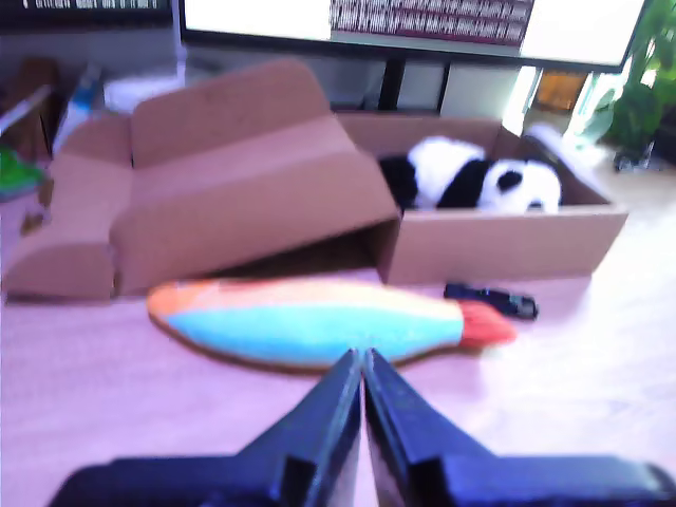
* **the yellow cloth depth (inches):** Yellow cloth not found
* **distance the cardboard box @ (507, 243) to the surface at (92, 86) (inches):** 18.4
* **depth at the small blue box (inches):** Not in the image
